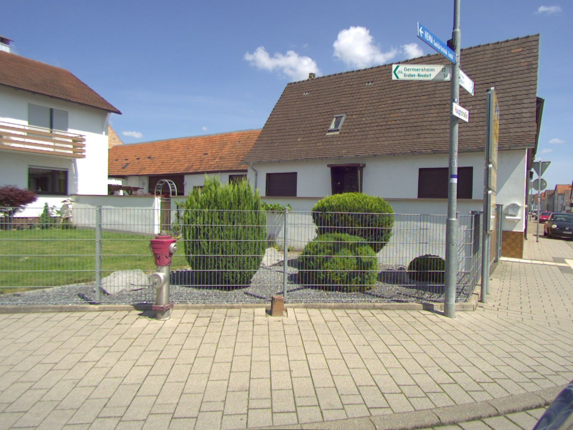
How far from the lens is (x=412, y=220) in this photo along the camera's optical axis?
27.3ft

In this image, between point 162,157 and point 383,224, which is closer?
point 383,224

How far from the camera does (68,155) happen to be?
669 inches

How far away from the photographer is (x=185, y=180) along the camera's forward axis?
23.9 metres

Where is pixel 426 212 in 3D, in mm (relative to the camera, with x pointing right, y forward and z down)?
(3217, 8135, -57)

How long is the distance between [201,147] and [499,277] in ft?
69.3

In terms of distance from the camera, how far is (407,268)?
25.8 ft

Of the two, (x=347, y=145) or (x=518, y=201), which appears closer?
(x=518, y=201)

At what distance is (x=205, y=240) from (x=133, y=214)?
10836 mm

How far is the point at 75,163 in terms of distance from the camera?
18498 millimetres

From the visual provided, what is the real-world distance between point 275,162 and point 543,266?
429 inches

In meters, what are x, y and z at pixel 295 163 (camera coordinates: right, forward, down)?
(0.42, 15.95, -2.21)

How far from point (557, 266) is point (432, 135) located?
5.67 meters

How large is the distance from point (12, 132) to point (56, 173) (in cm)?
548

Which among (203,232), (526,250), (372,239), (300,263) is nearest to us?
(203,232)

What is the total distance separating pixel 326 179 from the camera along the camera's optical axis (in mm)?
15060

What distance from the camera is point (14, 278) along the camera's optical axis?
19.5 ft

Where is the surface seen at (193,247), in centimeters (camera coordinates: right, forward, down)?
(-149, 575, 50)

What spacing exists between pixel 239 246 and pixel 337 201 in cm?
246

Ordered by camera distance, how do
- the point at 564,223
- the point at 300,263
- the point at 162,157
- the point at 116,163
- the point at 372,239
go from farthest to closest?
the point at 116,163, the point at 162,157, the point at 564,223, the point at 372,239, the point at 300,263

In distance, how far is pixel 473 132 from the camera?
40.2ft

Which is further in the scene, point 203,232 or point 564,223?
point 564,223

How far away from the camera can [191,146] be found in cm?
2591
